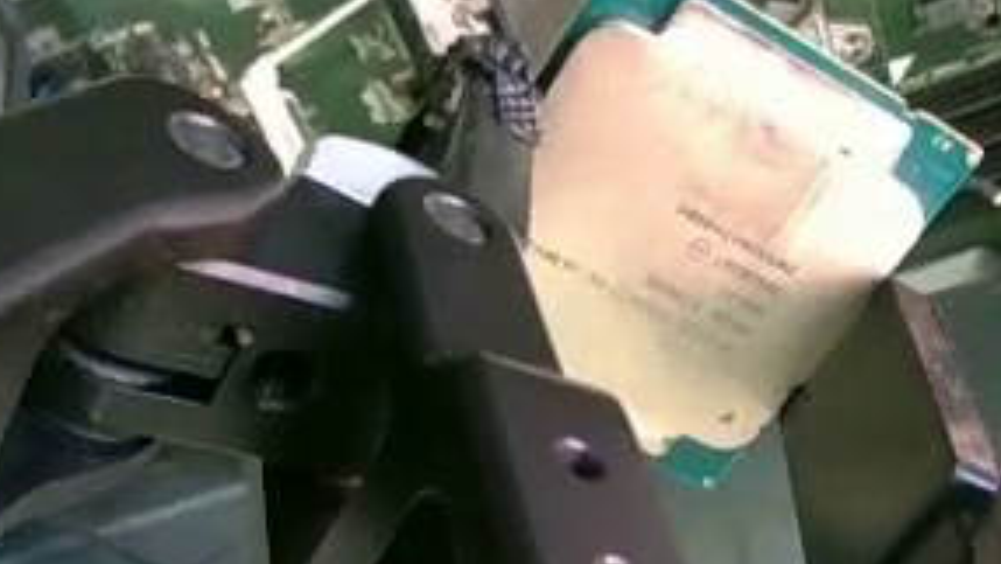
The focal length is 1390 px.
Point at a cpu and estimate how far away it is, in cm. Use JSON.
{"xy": [726, 232], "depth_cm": 15.2}
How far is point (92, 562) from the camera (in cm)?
38.5
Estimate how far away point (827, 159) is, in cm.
14.8
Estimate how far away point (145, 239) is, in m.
0.10
